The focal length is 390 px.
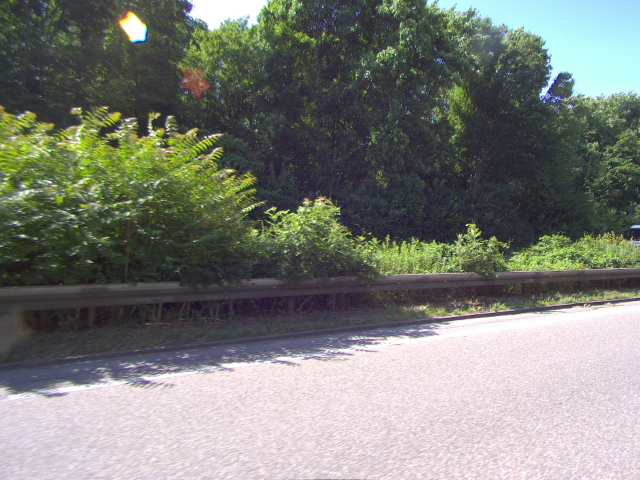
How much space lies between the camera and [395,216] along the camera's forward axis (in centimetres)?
2862

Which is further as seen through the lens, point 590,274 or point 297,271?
point 590,274

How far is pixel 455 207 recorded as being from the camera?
31132 mm

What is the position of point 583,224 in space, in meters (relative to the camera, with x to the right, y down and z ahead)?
(27.79, -1.57, 40.47)

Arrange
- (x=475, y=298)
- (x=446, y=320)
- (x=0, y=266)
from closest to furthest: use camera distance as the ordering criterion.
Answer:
1. (x=0, y=266)
2. (x=446, y=320)
3. (x=475, y=298)

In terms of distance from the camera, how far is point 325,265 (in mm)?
7220

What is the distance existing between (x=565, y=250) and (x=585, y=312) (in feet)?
14.3

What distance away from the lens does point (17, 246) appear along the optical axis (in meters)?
5.20

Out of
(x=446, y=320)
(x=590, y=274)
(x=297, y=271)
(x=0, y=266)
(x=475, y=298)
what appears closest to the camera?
(x=0, y=266)

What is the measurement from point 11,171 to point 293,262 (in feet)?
13.7

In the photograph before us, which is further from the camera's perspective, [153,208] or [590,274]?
[590,274]

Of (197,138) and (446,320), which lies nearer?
(197,138)

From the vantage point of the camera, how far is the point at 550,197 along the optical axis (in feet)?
125

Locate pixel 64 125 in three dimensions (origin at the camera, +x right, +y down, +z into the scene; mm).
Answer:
(-4282, -1852, 6798)

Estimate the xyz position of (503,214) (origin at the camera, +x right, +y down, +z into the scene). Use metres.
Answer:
(16.91, -2.24, 35.60)

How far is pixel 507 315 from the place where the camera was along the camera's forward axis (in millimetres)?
8174

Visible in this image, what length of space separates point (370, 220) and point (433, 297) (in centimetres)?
1915

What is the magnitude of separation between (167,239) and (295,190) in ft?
65.4

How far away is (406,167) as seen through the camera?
32.6 meters

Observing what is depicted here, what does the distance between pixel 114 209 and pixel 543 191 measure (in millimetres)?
36395

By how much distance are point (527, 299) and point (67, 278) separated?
9360 mm

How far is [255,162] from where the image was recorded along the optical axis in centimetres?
2499

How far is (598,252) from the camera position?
12804mm
